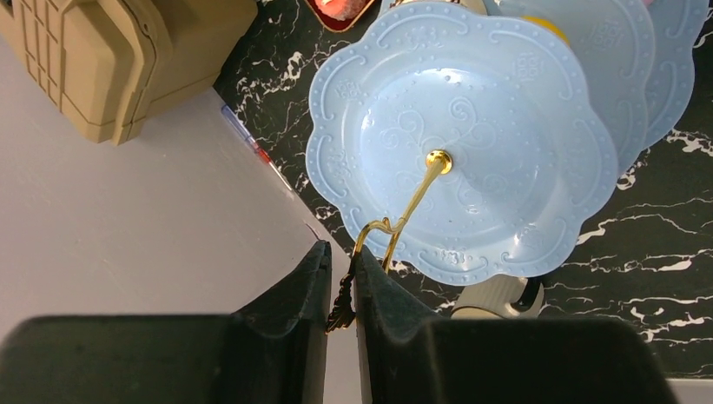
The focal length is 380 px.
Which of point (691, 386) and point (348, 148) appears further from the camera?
point (691, 386)

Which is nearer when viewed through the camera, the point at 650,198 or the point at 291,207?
the point at 650,198

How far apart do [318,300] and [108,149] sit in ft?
1.828

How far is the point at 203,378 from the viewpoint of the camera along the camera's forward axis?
0.031m

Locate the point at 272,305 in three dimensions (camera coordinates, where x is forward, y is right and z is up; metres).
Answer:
(0.083, -0.019, -0.023)

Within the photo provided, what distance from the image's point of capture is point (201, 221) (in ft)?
1.873

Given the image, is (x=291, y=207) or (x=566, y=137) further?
(x=291, y=207)

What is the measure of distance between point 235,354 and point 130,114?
1.625 feet

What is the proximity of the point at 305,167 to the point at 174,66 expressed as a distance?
0.775 feet

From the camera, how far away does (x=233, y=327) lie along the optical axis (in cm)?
3.7

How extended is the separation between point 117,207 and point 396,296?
539 mm

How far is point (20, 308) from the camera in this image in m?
0.420

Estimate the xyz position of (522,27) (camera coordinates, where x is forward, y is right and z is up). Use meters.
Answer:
(0.149, 0.065, 0.069)

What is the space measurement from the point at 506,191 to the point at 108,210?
517 millimetres

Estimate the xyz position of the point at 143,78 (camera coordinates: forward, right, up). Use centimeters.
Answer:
(38.0, -22.0, 12.7)

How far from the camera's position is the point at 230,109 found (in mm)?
626

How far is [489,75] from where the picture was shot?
0.541ft

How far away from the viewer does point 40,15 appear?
1.148 feet

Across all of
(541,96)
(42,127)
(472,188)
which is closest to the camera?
(541,96)

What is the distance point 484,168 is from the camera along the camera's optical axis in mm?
188

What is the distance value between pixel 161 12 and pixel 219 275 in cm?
35.9

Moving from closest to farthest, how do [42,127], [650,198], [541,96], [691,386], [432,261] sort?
[541,96], [432,261], [650,198], [691,386], [42,127]

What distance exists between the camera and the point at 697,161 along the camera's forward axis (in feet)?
1.027
